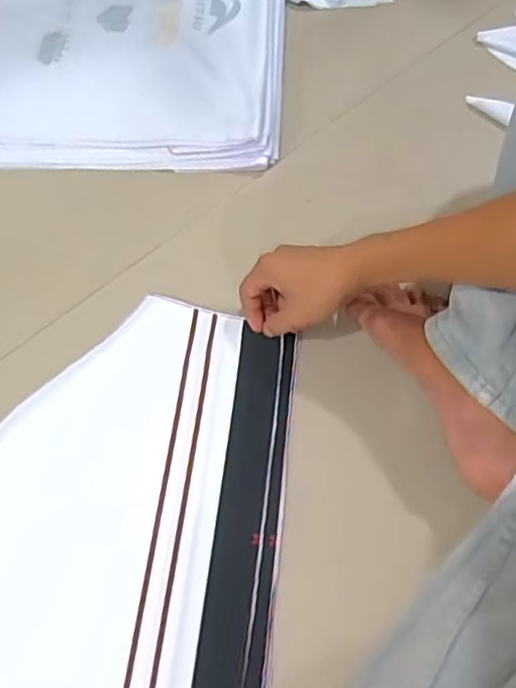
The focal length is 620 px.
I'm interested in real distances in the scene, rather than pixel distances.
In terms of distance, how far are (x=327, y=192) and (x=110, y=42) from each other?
1.110 ft

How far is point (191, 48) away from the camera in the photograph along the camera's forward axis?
71.8 cm

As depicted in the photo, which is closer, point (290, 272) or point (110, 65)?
point (290, 272)

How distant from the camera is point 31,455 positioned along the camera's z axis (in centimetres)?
61.6

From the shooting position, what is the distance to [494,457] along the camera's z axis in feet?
1.598

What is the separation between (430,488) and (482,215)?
0.268 metres

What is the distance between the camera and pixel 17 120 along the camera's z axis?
2.378 feet

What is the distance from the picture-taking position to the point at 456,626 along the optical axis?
0.448m

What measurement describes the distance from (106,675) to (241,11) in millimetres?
698

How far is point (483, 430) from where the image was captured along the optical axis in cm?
48.6

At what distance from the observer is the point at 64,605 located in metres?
0.590

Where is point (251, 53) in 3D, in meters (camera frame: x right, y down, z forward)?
(-0.008, -0.359, 0.718)

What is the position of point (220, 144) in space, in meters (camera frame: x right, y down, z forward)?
(-0.040, -0.225, 0.671)

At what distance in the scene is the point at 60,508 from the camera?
2.005 ft

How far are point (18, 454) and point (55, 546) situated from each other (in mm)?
87

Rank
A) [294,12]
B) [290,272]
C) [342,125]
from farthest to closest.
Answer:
[294,12] → [342,125] → [290,272]

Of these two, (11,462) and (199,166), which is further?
(199,166)

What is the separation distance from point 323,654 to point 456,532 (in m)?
0.153

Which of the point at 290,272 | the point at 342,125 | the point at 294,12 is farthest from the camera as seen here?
the point at 294,12

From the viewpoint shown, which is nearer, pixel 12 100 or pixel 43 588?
pixel 43 588

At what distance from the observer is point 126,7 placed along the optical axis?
75.3 centimetres

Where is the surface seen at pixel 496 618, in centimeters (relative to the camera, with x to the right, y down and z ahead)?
(16.4, 18.2, 43.8)

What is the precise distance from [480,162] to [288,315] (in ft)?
0.999
